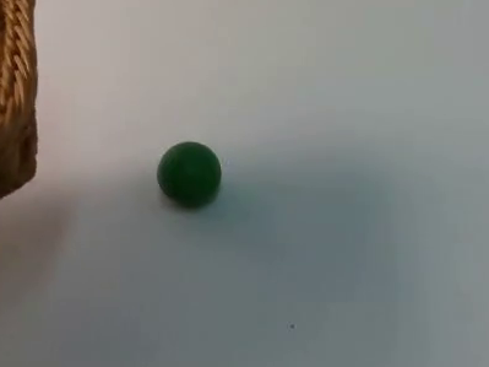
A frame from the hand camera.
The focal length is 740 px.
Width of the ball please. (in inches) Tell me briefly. Maybe 1.7 inches.
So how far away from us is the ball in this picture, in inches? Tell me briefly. 20.0 inches, roughly.
